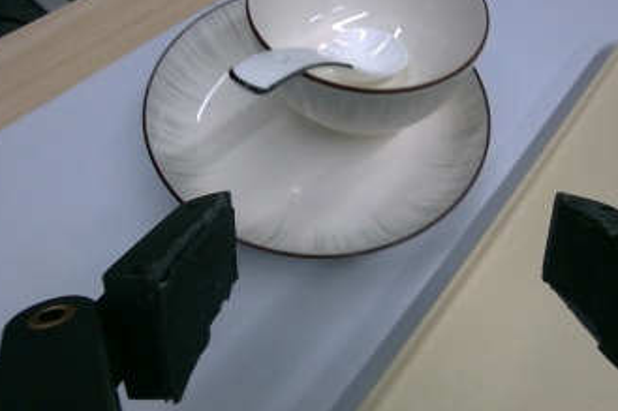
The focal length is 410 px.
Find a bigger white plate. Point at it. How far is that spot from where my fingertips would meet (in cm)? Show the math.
Where the fingertips would meet: at (389, 216), depth ≈ 11.4 cm
Bigger white plate: at (339, 194), depth ≈ 21.8 cm
Ahead = object depth - fingertip depth = 21.8 - 11.4 = 10.4 cm
Right of the fingertips ≈ -1.8 cm
Down from the fingertips ≈ -0.5 cm
Total distance = √(ahead² + right² + down²) = √(10.4² + (-1.8)² + (-0.5)²) = 10.6 cm
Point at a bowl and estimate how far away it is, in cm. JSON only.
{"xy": [312, 0], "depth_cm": 22.6}
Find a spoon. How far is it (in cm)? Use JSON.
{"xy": [365, 49], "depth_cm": 23.5}
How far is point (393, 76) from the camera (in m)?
0.23
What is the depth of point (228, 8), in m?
0.24
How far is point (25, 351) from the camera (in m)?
0.05
